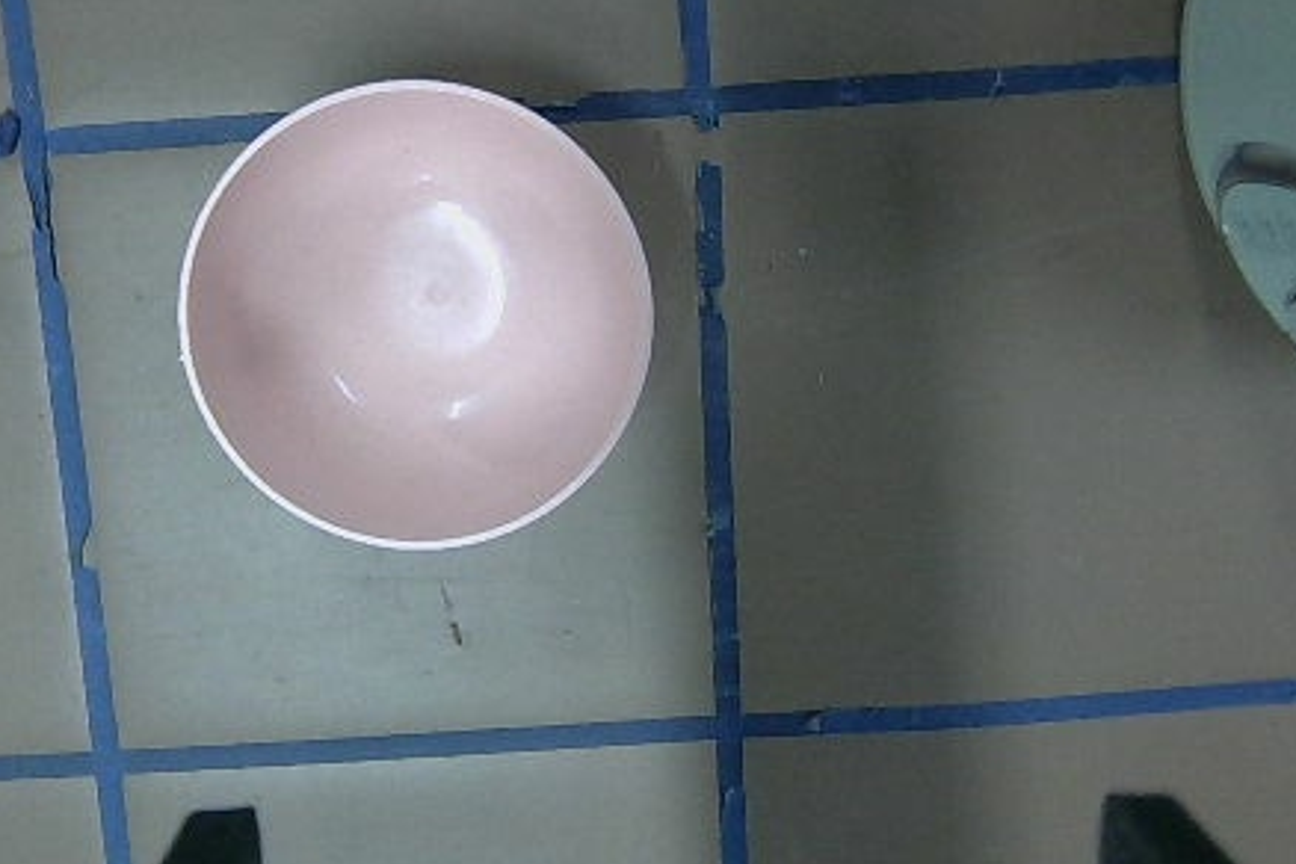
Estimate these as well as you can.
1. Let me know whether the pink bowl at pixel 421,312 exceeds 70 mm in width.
yes
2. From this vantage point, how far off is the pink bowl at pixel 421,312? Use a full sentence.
In this image, the depth of the pink bowl at pixel 421,312 is roughly 0.490 m.
